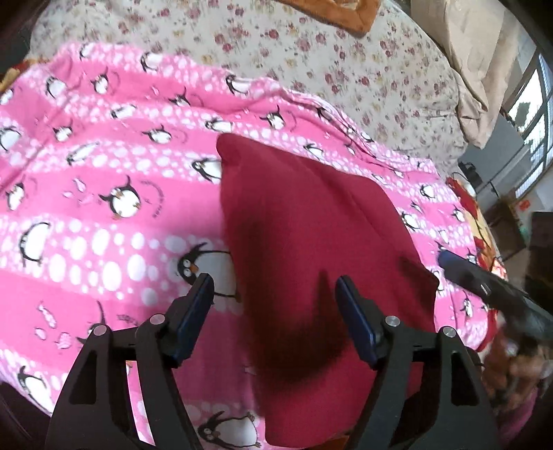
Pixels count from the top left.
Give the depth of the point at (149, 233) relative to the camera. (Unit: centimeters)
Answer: 16.4
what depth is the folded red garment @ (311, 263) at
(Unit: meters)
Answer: 0.132
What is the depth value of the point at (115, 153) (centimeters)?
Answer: 20.0
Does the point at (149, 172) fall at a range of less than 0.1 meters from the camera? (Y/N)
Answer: N
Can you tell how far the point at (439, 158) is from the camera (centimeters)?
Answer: 58.7
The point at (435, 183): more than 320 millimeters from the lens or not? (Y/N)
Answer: Y
